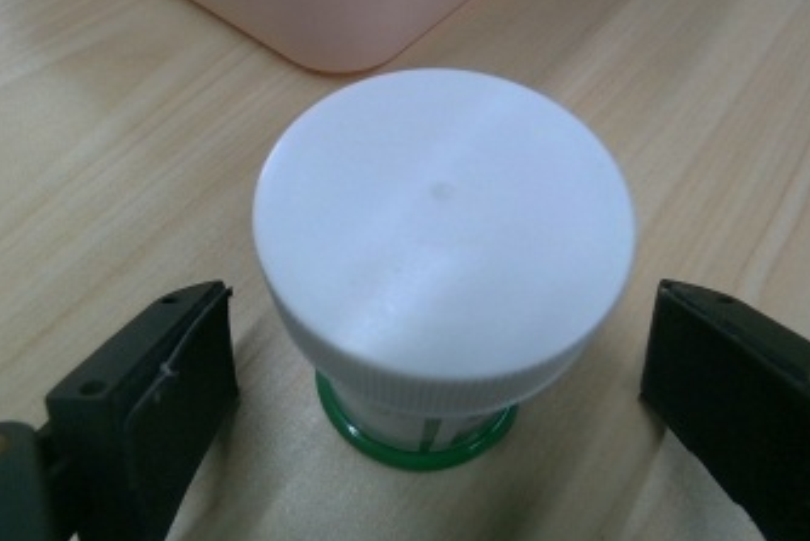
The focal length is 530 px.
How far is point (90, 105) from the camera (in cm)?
13.7
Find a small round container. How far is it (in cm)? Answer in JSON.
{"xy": [442, 214], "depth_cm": 5.7}
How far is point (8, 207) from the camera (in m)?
0.121
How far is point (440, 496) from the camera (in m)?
0.092
